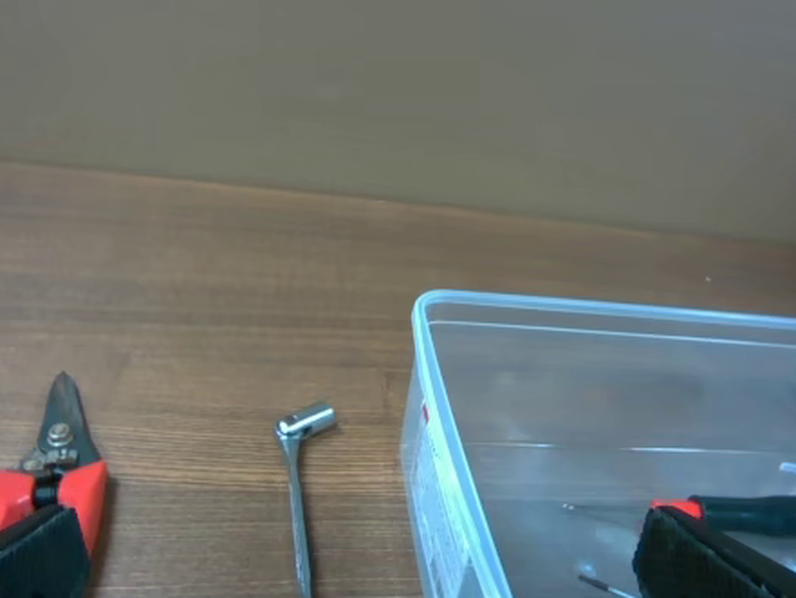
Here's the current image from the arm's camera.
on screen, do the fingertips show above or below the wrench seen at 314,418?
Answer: Below
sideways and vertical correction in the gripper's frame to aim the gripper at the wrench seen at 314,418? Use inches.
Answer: 1.1 inches to the left, then 4.6 inches down
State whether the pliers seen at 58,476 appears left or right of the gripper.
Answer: Left
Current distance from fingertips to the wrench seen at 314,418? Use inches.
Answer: Roughly 9.2 inches
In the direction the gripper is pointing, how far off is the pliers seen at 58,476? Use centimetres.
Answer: Roughly 14.3 centimetres
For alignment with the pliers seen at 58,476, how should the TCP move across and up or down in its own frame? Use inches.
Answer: 5.7 inches to the left, then 4.3 inches down
